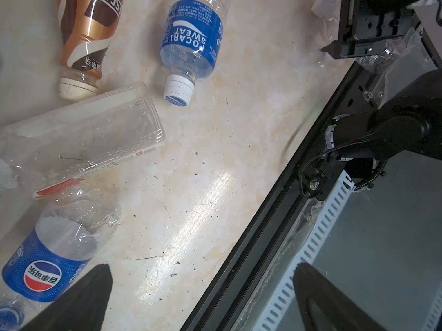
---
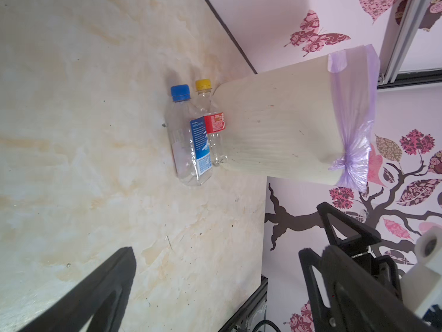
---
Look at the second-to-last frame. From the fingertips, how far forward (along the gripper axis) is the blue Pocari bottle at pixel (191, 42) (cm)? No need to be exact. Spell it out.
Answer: sixteen centimetres
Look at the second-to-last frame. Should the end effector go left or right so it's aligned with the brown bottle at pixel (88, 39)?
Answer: left
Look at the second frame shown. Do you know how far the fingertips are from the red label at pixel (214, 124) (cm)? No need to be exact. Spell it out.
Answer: twenty-nine centimetres
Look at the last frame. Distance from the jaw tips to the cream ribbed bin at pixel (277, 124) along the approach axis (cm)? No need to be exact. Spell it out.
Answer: twenty-eight centimetres
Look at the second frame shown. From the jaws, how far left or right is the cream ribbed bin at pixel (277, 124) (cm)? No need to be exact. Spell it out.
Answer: ten centimetres right
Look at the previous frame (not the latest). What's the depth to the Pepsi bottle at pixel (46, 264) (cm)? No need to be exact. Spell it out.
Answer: sixteen centimetres
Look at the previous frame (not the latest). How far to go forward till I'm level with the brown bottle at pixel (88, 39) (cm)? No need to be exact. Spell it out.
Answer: fifteen centimetres
